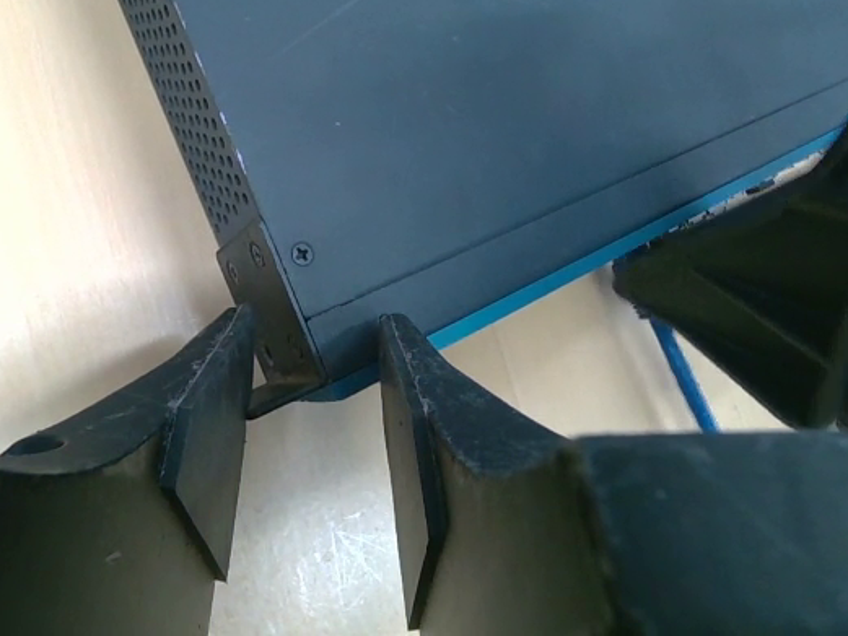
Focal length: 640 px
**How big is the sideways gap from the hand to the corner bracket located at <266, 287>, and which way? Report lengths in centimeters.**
1.3 cm to the left

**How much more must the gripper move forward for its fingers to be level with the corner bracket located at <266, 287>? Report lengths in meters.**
0.009 m

